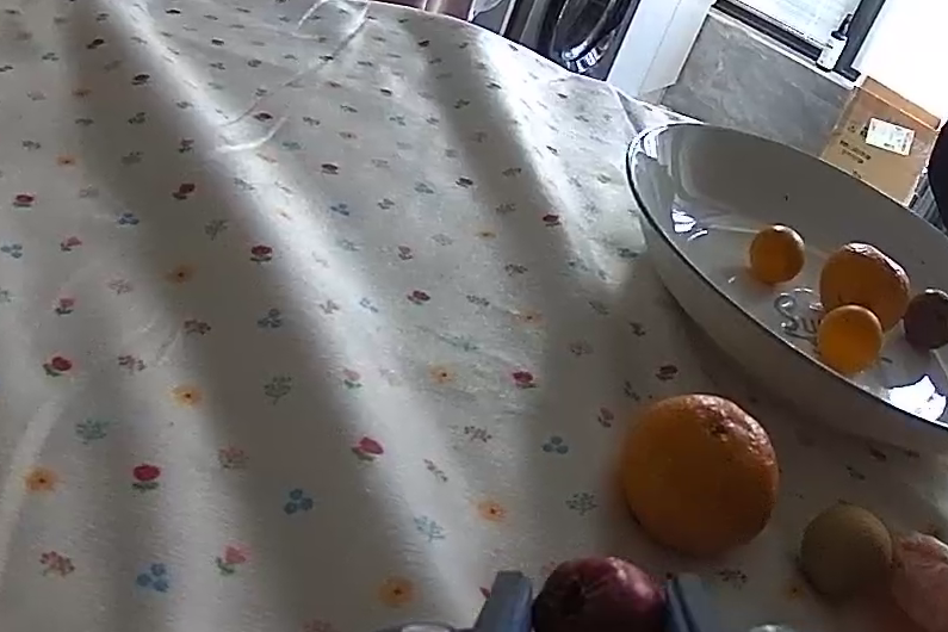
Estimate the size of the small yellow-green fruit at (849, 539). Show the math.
Actual size ≈ 2.7 cm
Edge pixels: (835, 601), (857, 506)
Size in pixels = sqrt((857 - 835)^2 + (601 - 506)^2) = 98 px
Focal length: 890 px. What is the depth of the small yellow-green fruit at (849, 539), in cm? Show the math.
Depth = focal length * actual size / size in pixels = 890 * 2.7 / 98 = 24.5 cm
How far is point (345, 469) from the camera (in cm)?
19.8
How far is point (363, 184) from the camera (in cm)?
31.5
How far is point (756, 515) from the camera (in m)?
0.224
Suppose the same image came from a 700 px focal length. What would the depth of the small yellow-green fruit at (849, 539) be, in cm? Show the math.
Depth = focal length * actual size / size in pixels = 700 * 2.7 / 98 = 19.3 cm
